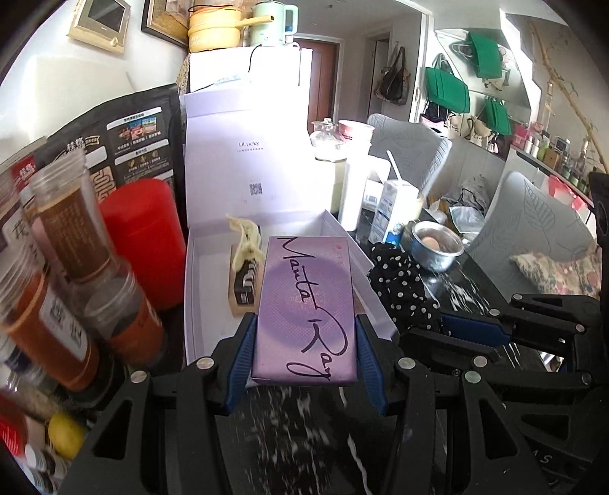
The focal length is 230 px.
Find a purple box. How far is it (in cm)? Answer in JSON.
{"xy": [305, 337], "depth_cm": 10.8}
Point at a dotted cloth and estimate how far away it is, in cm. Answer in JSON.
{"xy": [394, 277], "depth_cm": 12.8}
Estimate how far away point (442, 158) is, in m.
0.516
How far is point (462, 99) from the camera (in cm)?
123.2
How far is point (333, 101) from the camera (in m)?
3.168
